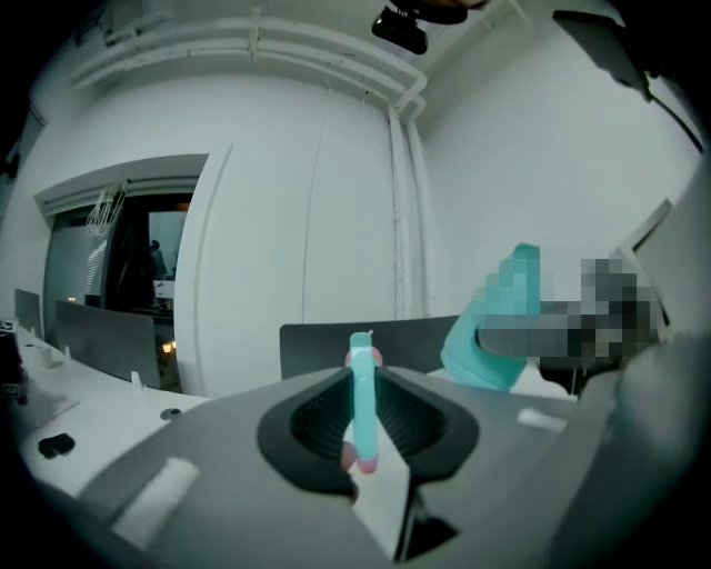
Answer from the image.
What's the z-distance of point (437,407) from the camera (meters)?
The depth is 0.055 m.
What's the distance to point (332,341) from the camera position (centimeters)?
Around 49.5 cm.
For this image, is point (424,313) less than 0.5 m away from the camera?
No
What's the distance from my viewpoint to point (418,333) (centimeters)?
The camera is 60.8 cm from point (418,333).
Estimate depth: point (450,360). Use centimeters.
Approximately 14.3 cm.
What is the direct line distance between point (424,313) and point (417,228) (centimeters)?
~55.8 cm
